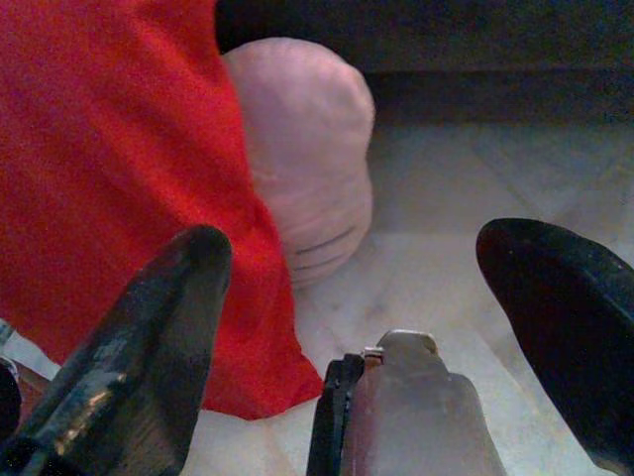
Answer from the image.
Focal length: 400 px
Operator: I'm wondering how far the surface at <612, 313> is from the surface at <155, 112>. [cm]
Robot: Approximately 19.0 cm.
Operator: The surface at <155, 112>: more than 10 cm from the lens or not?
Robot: yes
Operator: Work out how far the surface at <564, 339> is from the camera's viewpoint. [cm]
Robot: The camera is 7.4 cm from the surface at <564, 339>.
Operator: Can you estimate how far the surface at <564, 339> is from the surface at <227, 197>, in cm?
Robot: Close to 20.9 cm.
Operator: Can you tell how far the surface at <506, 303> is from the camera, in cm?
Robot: The depth is 9.3 cm.
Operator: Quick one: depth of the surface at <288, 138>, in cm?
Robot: That's 27.9 cm.
